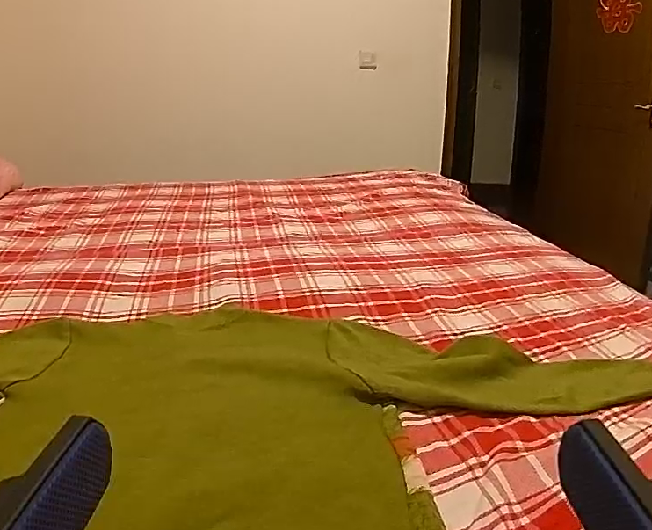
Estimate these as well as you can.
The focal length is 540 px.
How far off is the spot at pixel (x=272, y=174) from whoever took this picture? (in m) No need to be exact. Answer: 2.53 metres
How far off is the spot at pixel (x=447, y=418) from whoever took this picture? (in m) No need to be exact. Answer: 0.50 metres
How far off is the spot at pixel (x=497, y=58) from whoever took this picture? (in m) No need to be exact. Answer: 4.19 metres
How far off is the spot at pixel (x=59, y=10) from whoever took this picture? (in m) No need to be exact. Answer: 1.99 metres
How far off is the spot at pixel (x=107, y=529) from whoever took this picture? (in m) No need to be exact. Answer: 0.34 metres
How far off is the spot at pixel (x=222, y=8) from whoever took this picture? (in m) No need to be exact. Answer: 2.23 metres
